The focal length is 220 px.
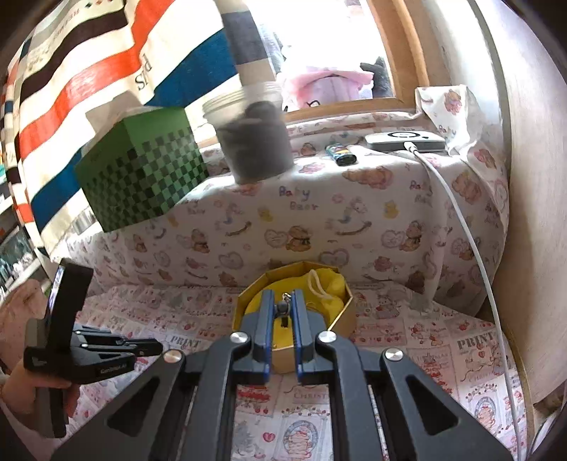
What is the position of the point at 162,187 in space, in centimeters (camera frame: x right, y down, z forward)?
(-14.8, -6.4, 23.5)

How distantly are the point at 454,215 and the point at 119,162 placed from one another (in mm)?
393

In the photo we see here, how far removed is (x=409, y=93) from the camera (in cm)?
24.2

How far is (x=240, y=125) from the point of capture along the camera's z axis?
201 mm

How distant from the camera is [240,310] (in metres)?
0.23

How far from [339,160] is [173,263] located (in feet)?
0.93

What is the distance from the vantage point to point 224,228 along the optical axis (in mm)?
258

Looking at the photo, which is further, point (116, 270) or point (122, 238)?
point (116, 270)

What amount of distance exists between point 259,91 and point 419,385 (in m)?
0.24

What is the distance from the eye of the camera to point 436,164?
0.16 meters

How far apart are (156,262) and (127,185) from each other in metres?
0.15

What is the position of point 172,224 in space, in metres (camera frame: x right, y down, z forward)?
(-0.149, -0.020, 0.269)

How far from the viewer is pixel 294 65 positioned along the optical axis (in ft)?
0.97

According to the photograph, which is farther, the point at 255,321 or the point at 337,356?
the point at 255,321

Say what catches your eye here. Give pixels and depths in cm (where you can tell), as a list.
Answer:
- green checkered box (141, 170): 20.4 cm
- lighter (342, 154): 20.6 cm
- small dark earring (282, 309): 11.4 cm
- cable (475, 249)

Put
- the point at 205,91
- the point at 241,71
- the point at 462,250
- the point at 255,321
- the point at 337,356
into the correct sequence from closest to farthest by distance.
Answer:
the point at 337,356 < the point at 255,321 < the point at 241,71 < the point at 462,250 < the point at 205,91

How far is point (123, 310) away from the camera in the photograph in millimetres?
311

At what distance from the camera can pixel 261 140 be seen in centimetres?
21.3
